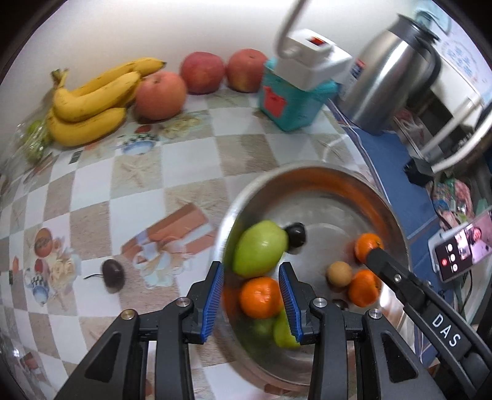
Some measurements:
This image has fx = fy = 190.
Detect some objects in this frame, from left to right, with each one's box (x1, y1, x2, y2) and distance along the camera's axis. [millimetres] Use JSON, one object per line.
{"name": "dark cherry", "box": [101, 259, 125, 291], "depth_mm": 132}
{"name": "yellow banana", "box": [114, 79, 141, 107], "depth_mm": 198}
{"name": "red apple", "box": [136, 71, 187, 120], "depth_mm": 179}
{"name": "red apple", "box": [180, 52, 225, 94], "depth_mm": 211}
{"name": "stainless steel bowl", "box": [214, 162, 410, 390], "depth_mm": 210}
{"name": "red apple", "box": [226, 49, 267, 93], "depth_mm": 224}
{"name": "green fruit", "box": [233, 220, 288, 278], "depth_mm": 148}
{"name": "green fruit", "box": [251, 318, 276, 339], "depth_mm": 151}
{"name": "teal plastic container", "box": [259, 58, 338, 132], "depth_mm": 204}
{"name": "green fruit", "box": [273, 310, 300, 349], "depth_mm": 130}
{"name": "dark cherry", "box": [284, 222, 306, 250], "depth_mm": 169}
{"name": "dark cherry", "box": [332, 298, 349, 310], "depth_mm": 152}

